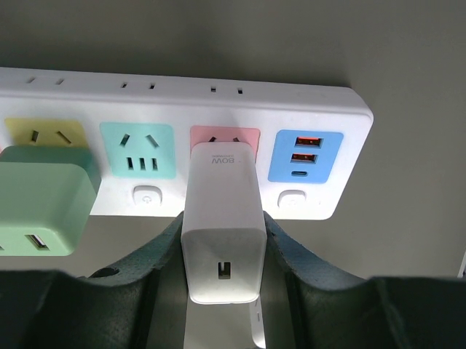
[request] How far away from the viewer does the green adapter at x=44, y=203 sit (centimetres)? Answer in a sentence.
[reply] Along the camera's viewing axis, the green adapter at x=44, y=203 is 10.5 centimeters out.
[request] How far does the long white power strip at x=320, y=116 sit from the teal socket at x=137, y=149 (centimetres)? Answer in a sentence.
[reply] A straight line from the teal socket at x=137, y=149 to the long white power strip at x=320, y=116 would be 8.5 centimeters long.
[request] Width across the teal socket at x=137, y=149, please. (Unit: centimetres) Tell me briefly.
[reply] Measured across, the teal socket at x=137, y=149 comes to 3.2 centimeters.
